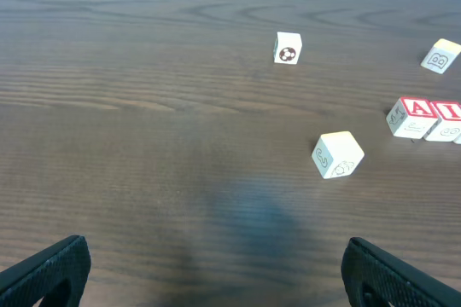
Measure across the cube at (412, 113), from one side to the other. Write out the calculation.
Physical size ≈ 4.1 cm
Edges: (410, 137), (414, 98)
Size in the image = sqrt((414 - 410)^2 + (137 - 98)^2) = 39 px
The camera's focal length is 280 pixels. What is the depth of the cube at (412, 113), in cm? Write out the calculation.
Distance from the camera = focal length * physical size / size in the image = 280 * 4.1 / 39 = 29.4 cm
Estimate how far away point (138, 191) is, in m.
0.245
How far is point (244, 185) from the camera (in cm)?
25.2
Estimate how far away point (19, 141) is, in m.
0.276
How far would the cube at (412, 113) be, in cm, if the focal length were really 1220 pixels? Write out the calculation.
Distance from the camera = focal length * physical size / size in the image = 1220 * 4.1 / 39 = 128.3 cm
